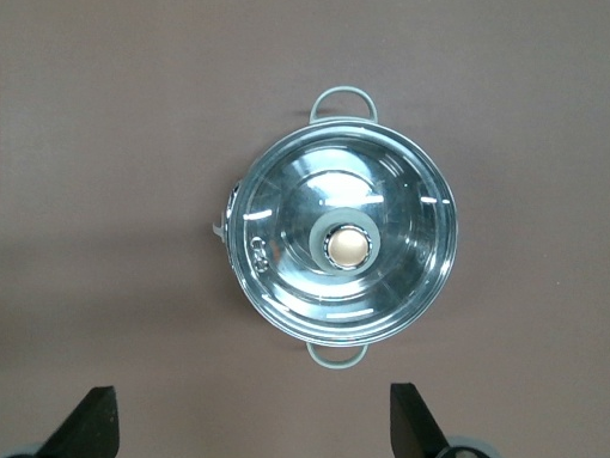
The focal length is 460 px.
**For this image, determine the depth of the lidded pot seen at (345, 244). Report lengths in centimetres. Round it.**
44 cm

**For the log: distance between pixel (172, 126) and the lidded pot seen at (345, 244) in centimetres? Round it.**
30 cm

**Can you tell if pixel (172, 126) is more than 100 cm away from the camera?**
no

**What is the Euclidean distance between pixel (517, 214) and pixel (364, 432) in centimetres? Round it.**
37 cm

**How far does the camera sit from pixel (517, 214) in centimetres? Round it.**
63 cm

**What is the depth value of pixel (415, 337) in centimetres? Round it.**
65 cm

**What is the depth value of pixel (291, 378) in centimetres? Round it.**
66 cm

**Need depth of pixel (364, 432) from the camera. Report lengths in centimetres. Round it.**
67 cm

